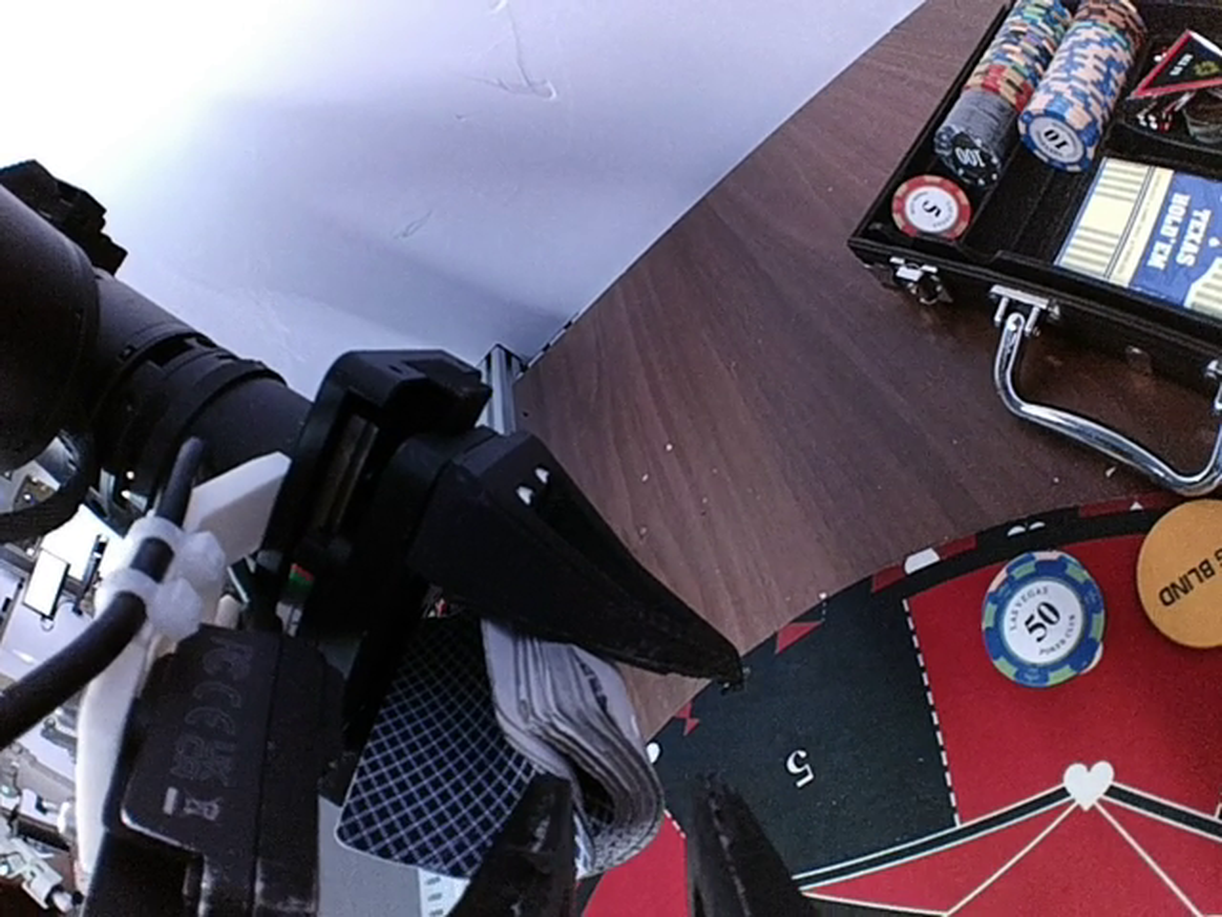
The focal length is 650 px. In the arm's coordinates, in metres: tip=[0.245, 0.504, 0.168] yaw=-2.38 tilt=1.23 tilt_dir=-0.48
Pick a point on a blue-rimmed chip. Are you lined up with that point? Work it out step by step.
Blue-rimmed chip: pixel (1045, 616)
Going straight down, the gripper lands at: (630, 801)
Gap right in the picture: about 0.058 m
Gap up in the picture: about 0.049 m
Picture right, in the arm's axes = (cos(yaw), sin(yaw)) = (cos(-2.38), sin(-2.38)) = (-0.724, -0.690)
Picture up, in the arm's axes = (-sin(yaw), cos(yaw)) = (0.690, -0.724)
Move = gap right * picture right + gap up * picture up = 0.058 * (-0.724, -0.690) + 0.049 * (0.690, -0.724) = (-0.008, -0.075) m
Goal = tip + move = (0.245, 0.504) + (-0.008, -0.075) = (0.237, 0.429) m
Length of the move = sqrt((-0.008)^2 + (-0.075)^2) = 0.075 m
Lined up (within 0.02 m)? 0.075 >= 0.02, so no
